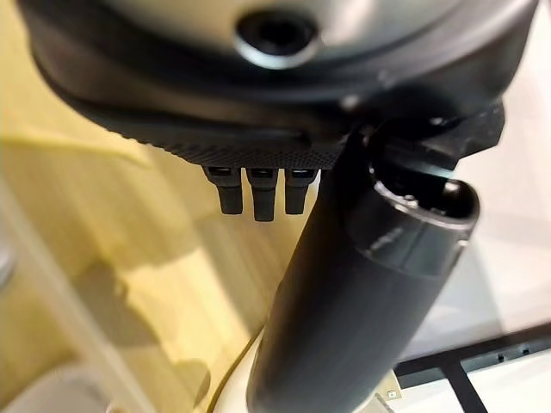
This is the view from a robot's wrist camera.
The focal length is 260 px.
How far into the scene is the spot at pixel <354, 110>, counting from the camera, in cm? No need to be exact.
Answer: around 5 centimetres
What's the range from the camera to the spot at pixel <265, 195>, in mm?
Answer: around 157 millimetres
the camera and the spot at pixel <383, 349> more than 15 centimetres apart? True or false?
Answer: false
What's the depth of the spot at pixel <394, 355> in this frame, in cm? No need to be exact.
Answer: around 7 centimetres
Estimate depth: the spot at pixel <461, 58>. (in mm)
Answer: around 44 millimetres
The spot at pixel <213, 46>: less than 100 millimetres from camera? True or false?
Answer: true
